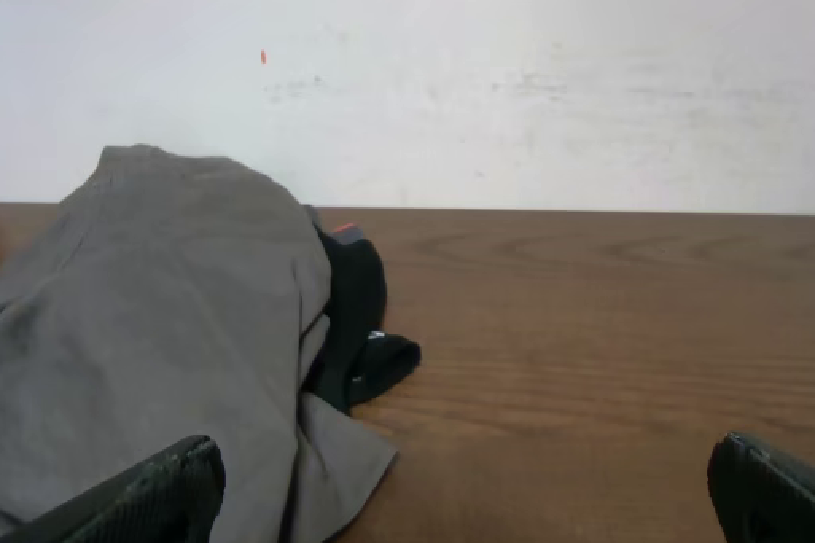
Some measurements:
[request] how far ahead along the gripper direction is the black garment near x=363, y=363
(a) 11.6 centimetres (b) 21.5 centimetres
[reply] b
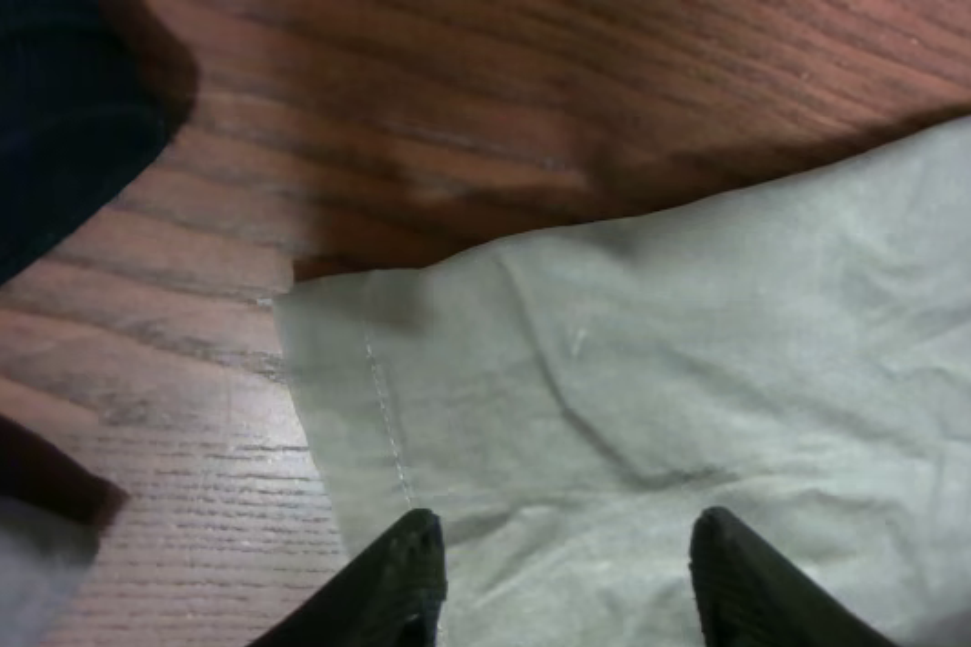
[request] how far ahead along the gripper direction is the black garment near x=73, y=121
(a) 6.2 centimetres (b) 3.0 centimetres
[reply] b
